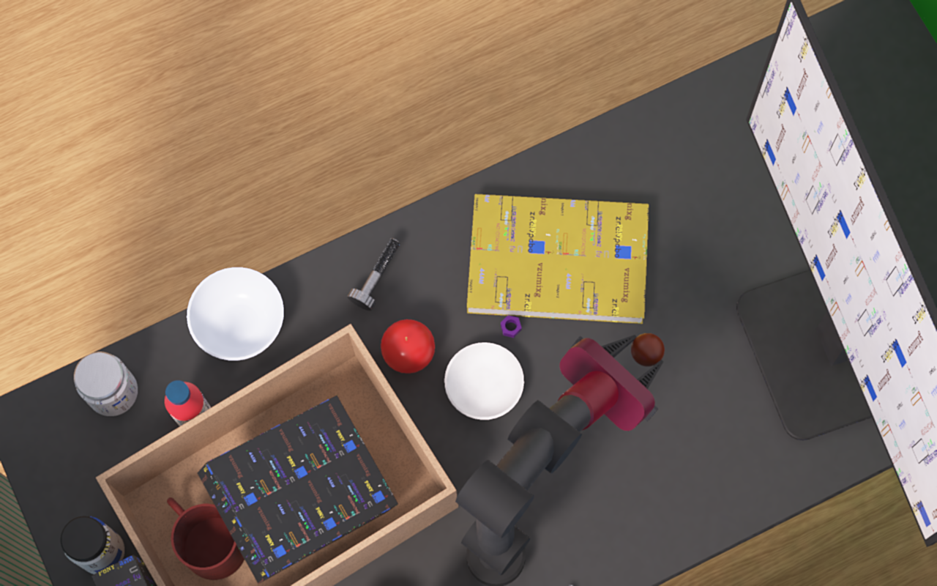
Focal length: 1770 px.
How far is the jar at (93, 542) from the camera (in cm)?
221.2
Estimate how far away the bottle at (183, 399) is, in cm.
229.6
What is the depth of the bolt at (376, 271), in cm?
256.2
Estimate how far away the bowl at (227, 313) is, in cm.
240.3
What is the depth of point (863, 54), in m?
2.538
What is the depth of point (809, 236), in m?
2.257
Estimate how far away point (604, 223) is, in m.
2.442
